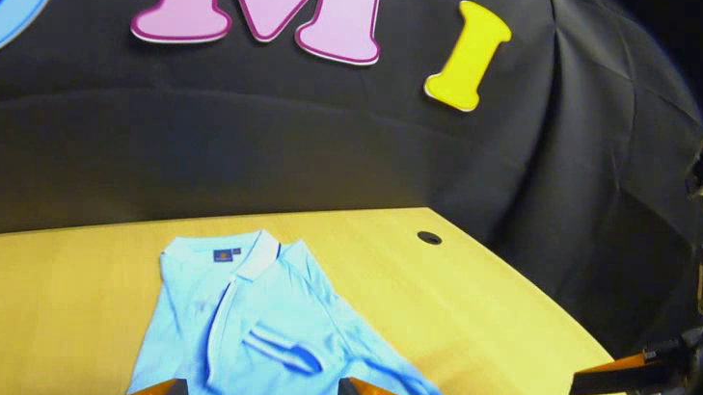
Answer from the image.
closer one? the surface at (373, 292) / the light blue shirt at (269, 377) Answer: The light blue shirt at (269, 377).
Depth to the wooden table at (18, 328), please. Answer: 14.0 cm.
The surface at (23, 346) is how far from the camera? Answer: 12.7 cm.
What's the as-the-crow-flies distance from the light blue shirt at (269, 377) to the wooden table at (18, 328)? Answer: 27.3 cm.
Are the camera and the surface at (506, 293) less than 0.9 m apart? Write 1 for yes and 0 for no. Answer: 1
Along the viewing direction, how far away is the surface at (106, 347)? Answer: 17.9 cm.
